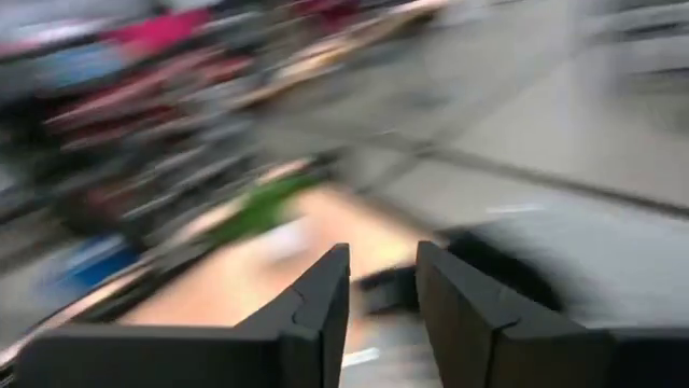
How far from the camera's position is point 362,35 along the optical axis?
251.1cm

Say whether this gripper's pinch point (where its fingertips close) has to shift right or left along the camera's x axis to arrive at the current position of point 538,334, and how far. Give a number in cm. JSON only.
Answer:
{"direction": "right", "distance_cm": 2.0}

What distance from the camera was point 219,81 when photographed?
2.18 meters

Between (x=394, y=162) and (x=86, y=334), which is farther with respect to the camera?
(x=394, y=162)

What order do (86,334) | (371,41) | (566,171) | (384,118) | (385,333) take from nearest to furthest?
(86,334)
(385,333)
(566,171)
(371,41)
(384,118)

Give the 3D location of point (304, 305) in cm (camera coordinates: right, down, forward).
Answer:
(-0.8, 2.1, 6.6)

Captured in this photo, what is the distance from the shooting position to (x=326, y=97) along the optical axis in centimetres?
442.4

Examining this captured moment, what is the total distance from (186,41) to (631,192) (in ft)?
7.90

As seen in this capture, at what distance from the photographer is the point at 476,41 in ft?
13.02

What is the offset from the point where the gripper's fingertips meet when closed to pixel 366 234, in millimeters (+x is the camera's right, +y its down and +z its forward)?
(23, 43, 462)

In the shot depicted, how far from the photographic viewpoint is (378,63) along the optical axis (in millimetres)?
4798

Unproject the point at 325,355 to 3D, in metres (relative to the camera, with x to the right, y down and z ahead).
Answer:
(-0.004, 0.028, 0.062)

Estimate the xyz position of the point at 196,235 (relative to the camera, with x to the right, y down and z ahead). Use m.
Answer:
(-0.320, 0.083, 0.743)

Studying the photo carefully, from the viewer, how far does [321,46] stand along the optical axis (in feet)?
8.39

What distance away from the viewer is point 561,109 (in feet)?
7.31

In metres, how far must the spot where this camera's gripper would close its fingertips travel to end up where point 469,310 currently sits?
0.04

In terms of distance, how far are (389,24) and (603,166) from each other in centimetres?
172.4

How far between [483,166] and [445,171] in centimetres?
22.5

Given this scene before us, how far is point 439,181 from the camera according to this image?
209.2 cm

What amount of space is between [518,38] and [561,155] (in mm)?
2289

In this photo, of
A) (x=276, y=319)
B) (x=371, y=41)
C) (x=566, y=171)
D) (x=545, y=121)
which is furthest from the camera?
(x=371, y=41)

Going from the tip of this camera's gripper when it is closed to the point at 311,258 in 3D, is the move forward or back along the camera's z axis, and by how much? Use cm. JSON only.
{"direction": "forward", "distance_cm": 46.5}

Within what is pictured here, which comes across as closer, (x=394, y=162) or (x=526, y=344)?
(x=526, y=344)

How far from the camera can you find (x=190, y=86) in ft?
6.90

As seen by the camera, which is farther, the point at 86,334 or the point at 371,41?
the point at 371,41

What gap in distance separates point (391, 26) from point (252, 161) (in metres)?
1.44

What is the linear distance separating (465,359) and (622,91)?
2745 mm
